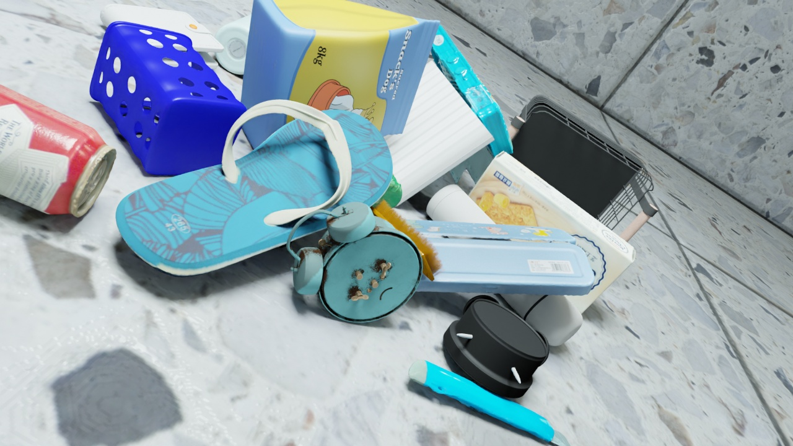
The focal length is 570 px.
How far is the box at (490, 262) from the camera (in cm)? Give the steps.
Opposite edges: (421, 277), (594, 282)
Actual span across the line of sight ≈ 17.9 cm
Apparent span = √((594 - 421)² + (282 - 277)²) = 173 px
Distance = focal length · actual span / apparent span = 570 · 17.9 / 173 = 59.0 cm
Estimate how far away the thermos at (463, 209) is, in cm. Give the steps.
Opposite edges: (435, 194), (571, 337)
Actual span across the line of sight ≈ 22.9 cm
Apparent span = √((571 - 435)² + (337 - 194)²) = 197 px
Distance = focal length · actual span / apparent span = 570 · 22.9 / 197 = 66.3 cm
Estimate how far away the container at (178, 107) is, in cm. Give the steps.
Opposite edges: (107, 26), (219, 163)
Actual span across the line of sight ≈ 16.0 cm
Apparent span = √((219 - 107)² + (163 - 26)²) = 177 px
Distance = focal length · actual span / apparent span = 570 · 16.0 / 177 = 51.5 cm
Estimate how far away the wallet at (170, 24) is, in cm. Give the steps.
Opposite edges: (100, 14), (223, 46)
Actual span across the line of sight ≈ 15.3 cm
Apparent span = √((223 - 100)² + (46 - 14)²) = 127 px
Distance = focal length · actual span / apparent span = 570 · 15.3 / 127 = 68.7 cm
